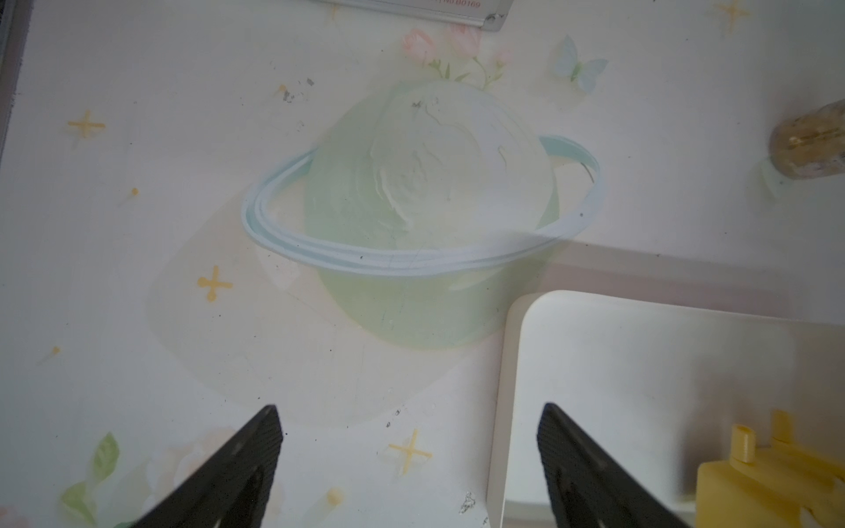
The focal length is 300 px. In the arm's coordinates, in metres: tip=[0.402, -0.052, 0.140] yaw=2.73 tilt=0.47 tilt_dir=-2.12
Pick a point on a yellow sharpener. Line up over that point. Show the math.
Yellow sharpener: pixel (758, 492)
Where the gripper would land: (402, 327)
Gap right in the picture ≈ 0.234 m
Gap up in the picture ≈ -0.100 m
Picture right, in the arm's axes = (cos(yaw), sin(yaw)) = (cos(2.73), sin(2.73)) = (-0.916, 0.400)
Picture up, in the arm's axes = (-sin(yaw), cos(yaw)) = (-0.400, -0.916)
Move = gap right × picture right + gap up × picture up = 0.234 × (-0.916, 0.400) + (-0.100) × (-0.400, -0.916) = (-0.174, 0.185) m
New position = tip + move = (0.402, -0.052) + (-0.174, 0.185) = (0.228, 0.133) m
Distance to move = √((-0.174)² + 0.185²) = 0.254 m
Lined up before moving (within 0.02 m)? 0.254 ≥ 0.02, so no
